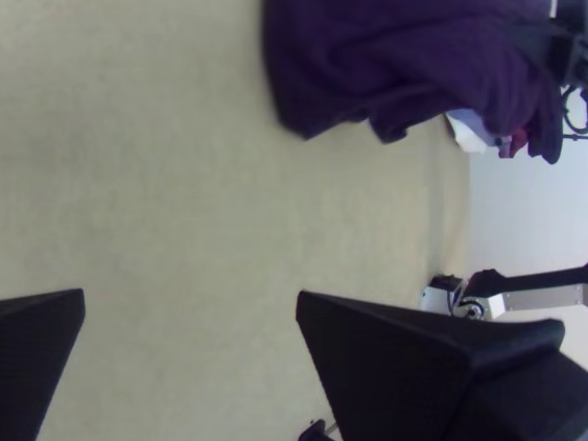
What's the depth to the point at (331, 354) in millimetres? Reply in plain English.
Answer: Somewhere near 93mm.
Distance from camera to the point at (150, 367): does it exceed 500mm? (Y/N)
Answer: N
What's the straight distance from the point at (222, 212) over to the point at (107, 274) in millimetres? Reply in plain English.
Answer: ~97mm
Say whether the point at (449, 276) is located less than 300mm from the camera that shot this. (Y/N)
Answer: N
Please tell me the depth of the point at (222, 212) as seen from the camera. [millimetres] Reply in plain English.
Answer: 264mm or so.
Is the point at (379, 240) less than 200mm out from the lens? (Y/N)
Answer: N
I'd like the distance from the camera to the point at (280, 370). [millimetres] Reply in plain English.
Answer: 340mm.
